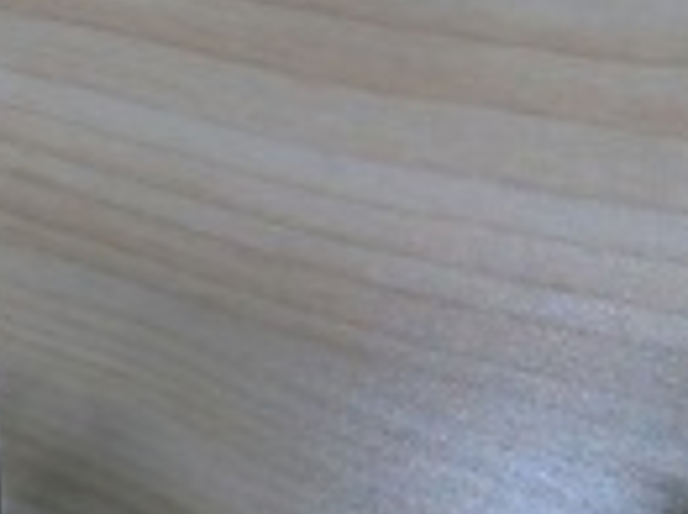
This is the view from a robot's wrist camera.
**Question:** the depth at the point at (412, 317)? (in metres) A rough figure will do.
**Answer:** about 0.12 meters

**Question:** In terms of depth, which comes first from the camera: the point at (475, 406) or the point at (317, 91)?
**Answer:** the point at (475, 406)

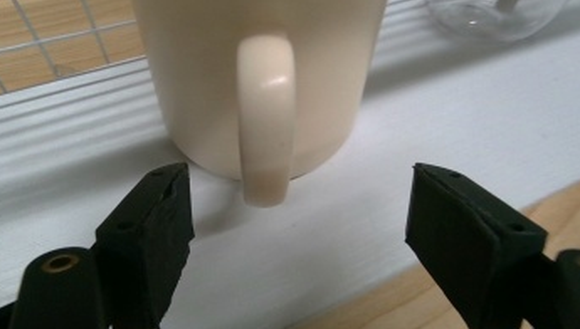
**Question:** the depth at the point at (219, 103)? (in metres) A rough figure will do.
**Answer:** about 0.11 meters

**Question:** In terms of depth, which comes first from the camera: the point at (444, 276) or the point at (308, 109)?
**Answer:** the point at (444, 276)

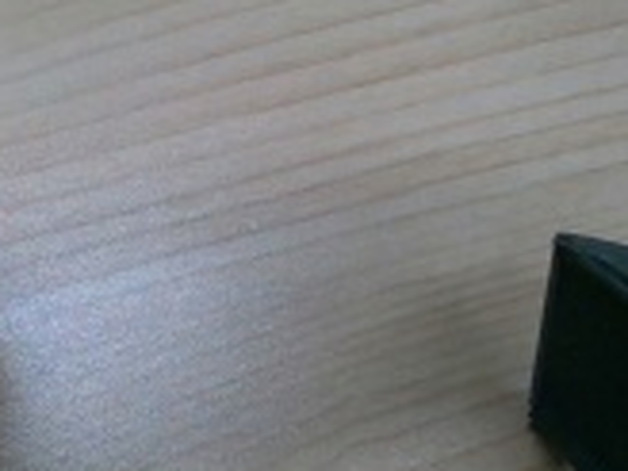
**Question:** the depth at the point at (120, 162)? (in metres) A rough figure will do.
**Answer:** about 0.12 meters

**Question:** In terms of depth, which comes first from the camera: the point at (564, 308) or the point at (181, 143)?
**Answer:** the point at (564, 308)

